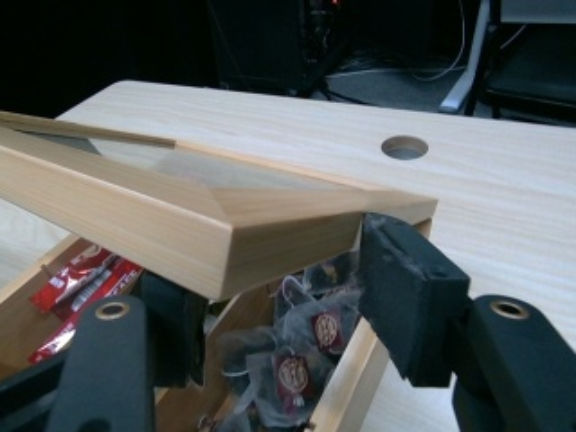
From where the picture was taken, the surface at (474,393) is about 2.8 in away.
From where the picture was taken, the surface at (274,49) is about 70.5 in away.
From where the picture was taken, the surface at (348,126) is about 19.6 in away.
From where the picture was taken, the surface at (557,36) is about 45.1 in away.
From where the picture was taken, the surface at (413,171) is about 16.4 in away.
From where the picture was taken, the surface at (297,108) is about 21.6 in away.
